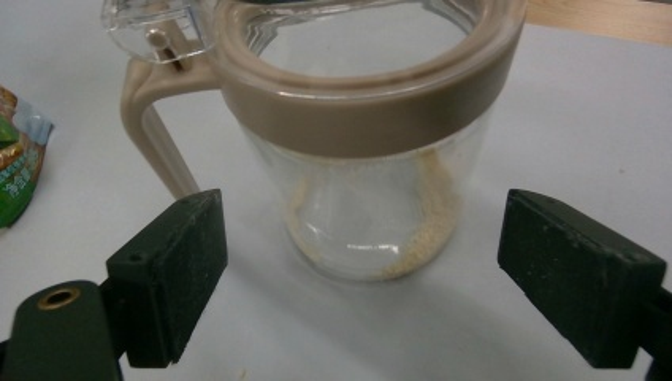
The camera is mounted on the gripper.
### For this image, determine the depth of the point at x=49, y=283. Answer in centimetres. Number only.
16.1

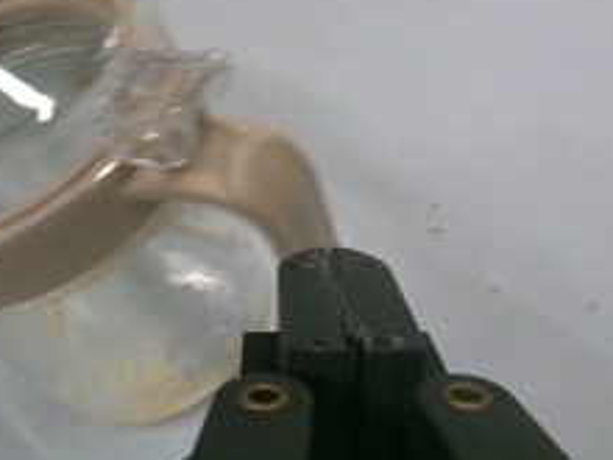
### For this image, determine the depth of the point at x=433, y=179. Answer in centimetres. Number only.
20.6

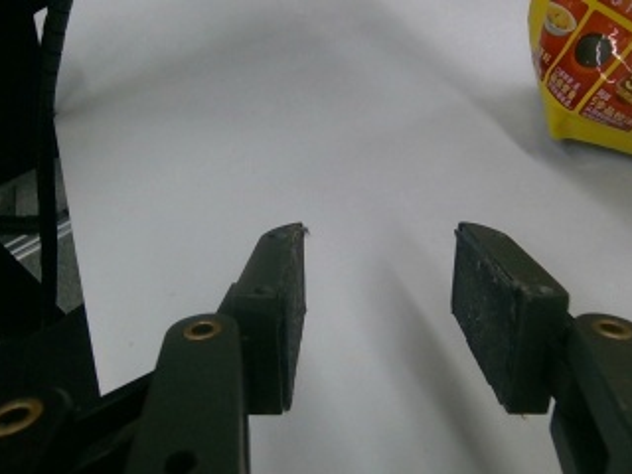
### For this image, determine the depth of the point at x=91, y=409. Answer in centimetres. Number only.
6.3

